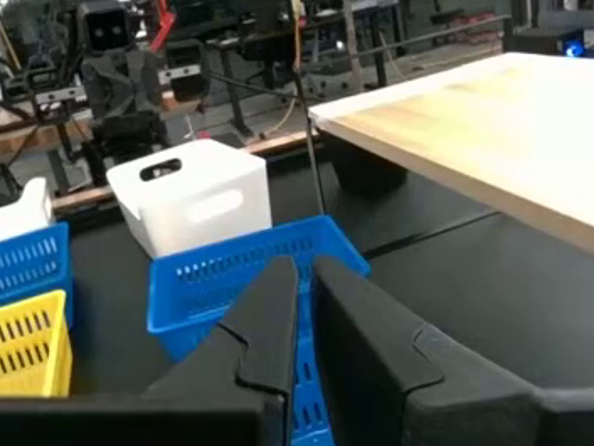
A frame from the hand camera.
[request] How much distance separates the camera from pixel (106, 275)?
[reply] 578 mm from the camera.
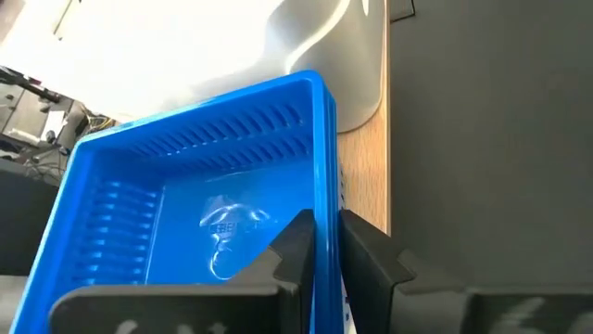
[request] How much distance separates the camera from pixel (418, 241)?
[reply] 291 mm from the camera.
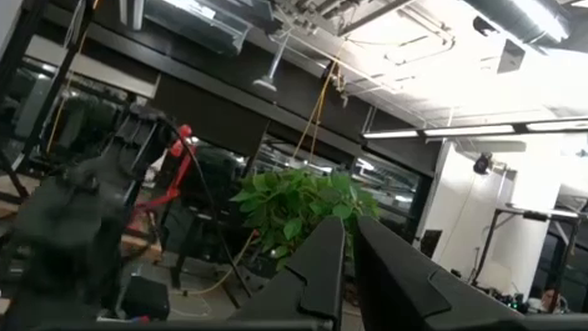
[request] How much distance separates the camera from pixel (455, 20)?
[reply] 3478 mm from the camera.
